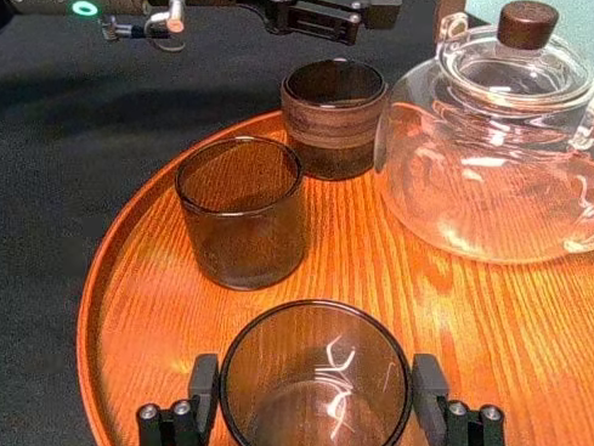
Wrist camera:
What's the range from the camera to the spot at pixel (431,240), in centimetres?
26.9 cm.
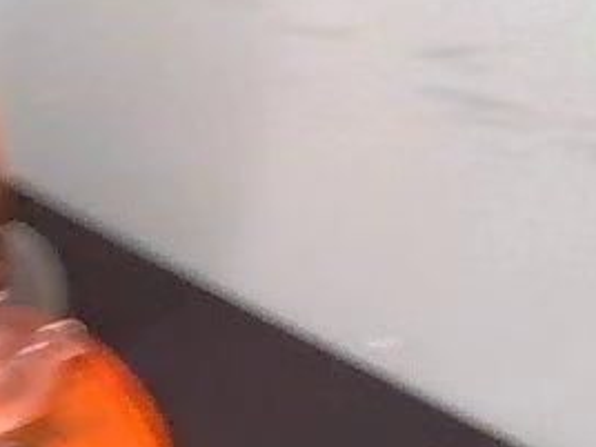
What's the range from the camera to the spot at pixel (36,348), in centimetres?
33.9 cm.
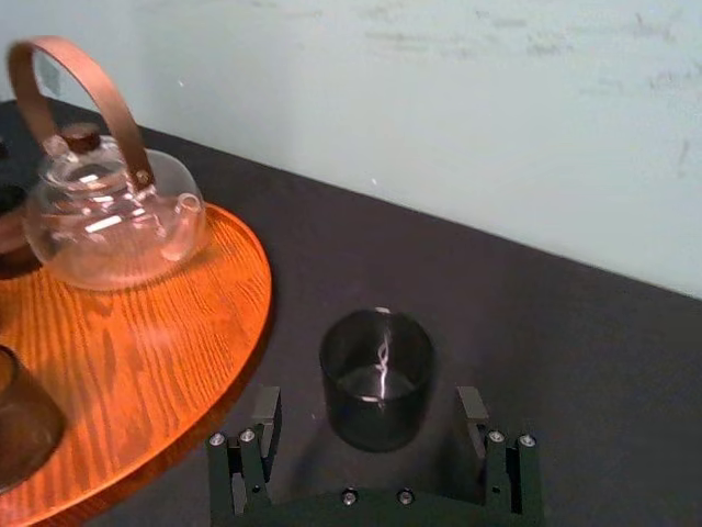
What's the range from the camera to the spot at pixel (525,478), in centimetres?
14.1 cm.
